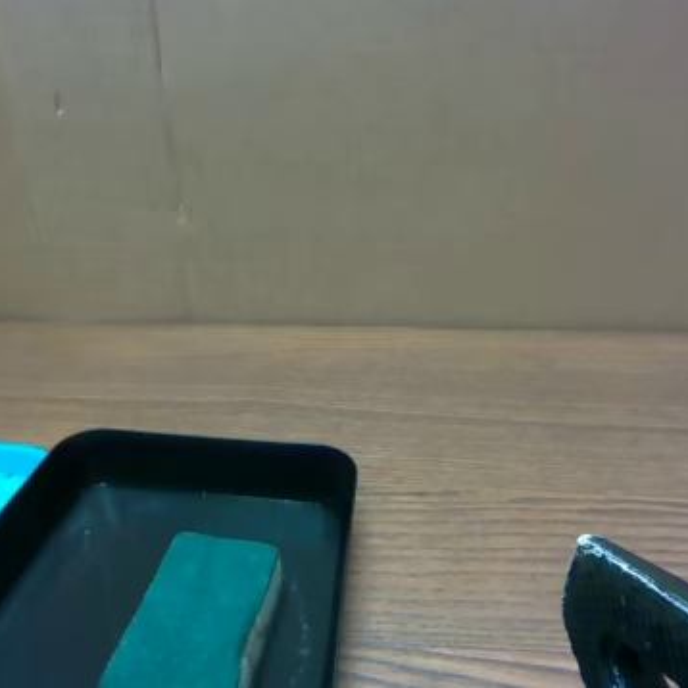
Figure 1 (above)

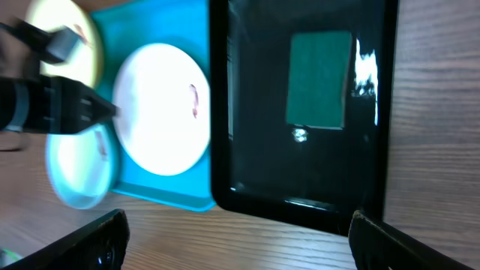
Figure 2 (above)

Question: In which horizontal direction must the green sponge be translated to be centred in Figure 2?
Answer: left

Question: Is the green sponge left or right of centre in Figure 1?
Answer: left

